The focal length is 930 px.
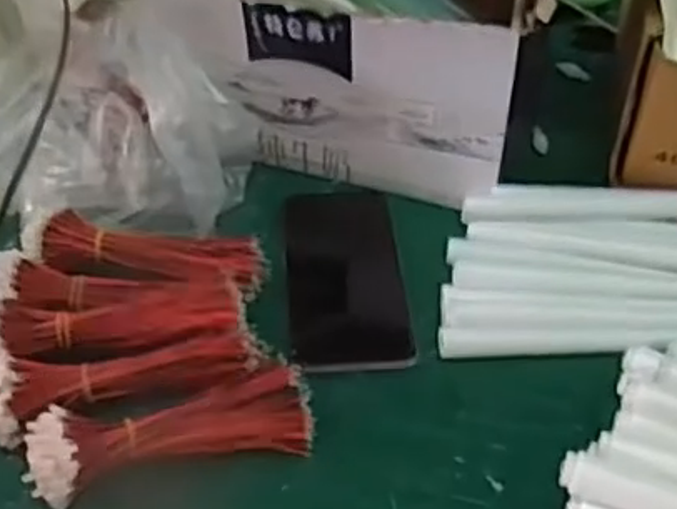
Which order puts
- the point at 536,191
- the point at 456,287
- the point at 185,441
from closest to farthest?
the point at 185,441
the point at 456,287
the point at 536,191

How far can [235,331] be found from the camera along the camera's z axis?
0.52m

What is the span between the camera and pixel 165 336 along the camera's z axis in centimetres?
52.6

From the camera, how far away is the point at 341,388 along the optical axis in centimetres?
52.4

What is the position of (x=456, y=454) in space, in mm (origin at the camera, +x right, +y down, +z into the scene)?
(64, 108, 495)

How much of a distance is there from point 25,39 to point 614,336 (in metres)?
0.42

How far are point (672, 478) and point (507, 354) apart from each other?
0.13 meters

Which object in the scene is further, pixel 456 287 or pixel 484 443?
pixel 456 287

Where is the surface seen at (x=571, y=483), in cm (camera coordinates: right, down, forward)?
(10.9, 10.8, 43.0)

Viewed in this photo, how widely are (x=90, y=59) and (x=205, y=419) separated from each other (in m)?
0.27

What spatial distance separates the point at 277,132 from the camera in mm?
660

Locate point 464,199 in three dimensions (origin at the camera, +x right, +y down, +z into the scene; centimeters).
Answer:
(8.5, -3.6, 62.9)

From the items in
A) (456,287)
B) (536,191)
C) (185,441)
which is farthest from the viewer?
(536,191)

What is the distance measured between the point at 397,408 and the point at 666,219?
0.25m

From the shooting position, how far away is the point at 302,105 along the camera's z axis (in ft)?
2.08

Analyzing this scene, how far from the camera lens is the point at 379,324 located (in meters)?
0.71

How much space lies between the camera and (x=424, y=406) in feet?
1.70

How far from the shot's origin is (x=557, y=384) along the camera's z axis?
52.7 centimetres

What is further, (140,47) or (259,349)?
(140,47)

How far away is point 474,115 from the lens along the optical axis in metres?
0.60

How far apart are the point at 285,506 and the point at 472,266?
20.2 centimetres

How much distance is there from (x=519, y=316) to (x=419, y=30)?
18.1cm
